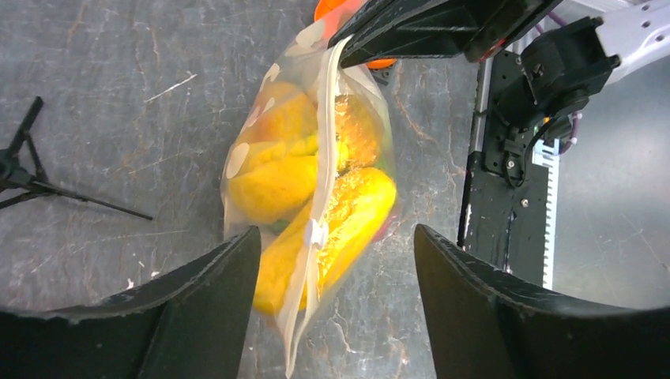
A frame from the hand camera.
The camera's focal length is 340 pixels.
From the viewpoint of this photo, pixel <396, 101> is 18in away.
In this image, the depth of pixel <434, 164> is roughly 18in.
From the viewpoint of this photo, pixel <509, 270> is 17in away.
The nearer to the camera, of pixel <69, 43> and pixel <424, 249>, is pixel <424, 249>.
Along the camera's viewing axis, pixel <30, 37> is 16in out.
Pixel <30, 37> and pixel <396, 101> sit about 18in from each other.
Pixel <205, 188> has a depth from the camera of 15in.
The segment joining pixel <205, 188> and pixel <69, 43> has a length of 10in.
